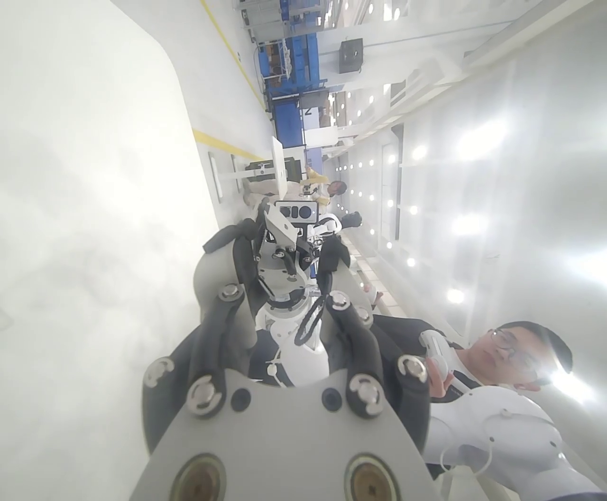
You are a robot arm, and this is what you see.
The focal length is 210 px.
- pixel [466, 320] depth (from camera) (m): 4.114
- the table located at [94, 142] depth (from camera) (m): 0.255
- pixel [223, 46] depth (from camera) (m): 2.868
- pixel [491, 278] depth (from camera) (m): 3.671
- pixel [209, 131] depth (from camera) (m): 2.229
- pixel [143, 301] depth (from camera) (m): 0.298
